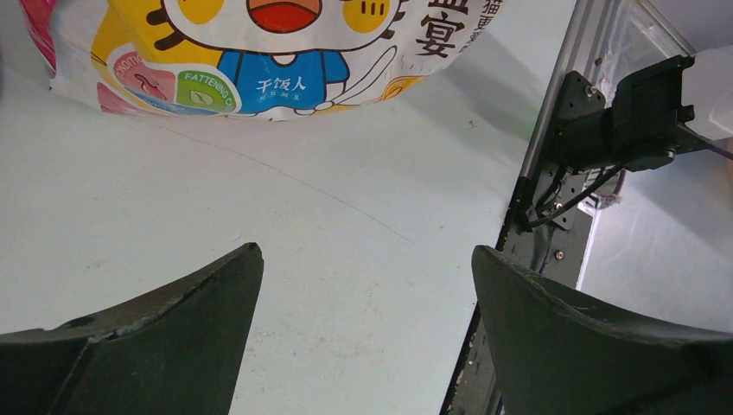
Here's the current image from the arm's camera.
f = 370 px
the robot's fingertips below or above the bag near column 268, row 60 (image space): below
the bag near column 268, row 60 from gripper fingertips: 10.4 centimetres
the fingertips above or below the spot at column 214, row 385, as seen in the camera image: above
